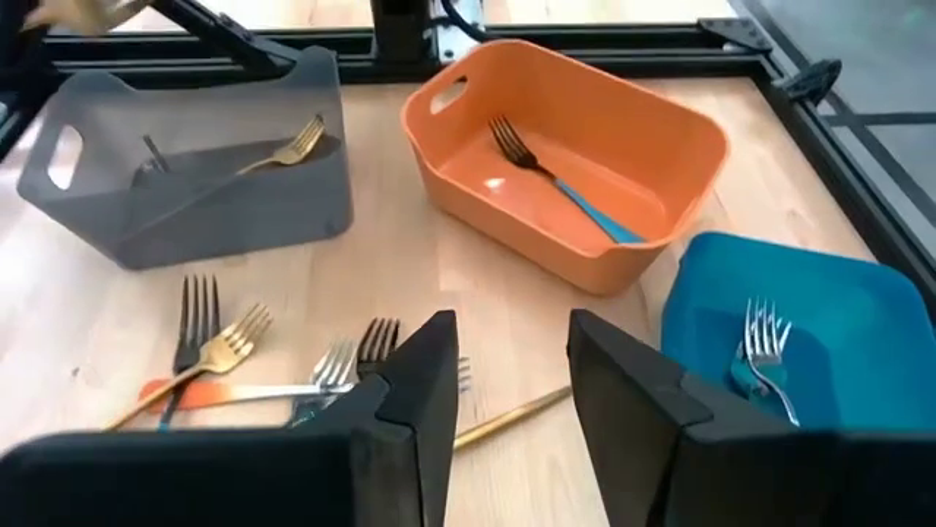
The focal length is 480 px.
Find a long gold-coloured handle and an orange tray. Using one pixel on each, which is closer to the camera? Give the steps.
Long gold-coloured handle: pixel (534, 407), depth ≈ 28.8 cm
Orange tray: pixel (635, 151), depth ≈ 38.0 cm
Comparison: 28.8 < 38.0
Closer: long gold-coloured handle
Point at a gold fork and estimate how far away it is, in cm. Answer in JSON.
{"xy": [228, 349], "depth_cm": 30.7}
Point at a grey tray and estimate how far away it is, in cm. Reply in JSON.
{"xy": [190, 212], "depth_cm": 31.0}
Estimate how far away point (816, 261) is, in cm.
28.5
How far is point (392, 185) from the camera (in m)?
0.400
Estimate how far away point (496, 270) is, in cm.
35.1
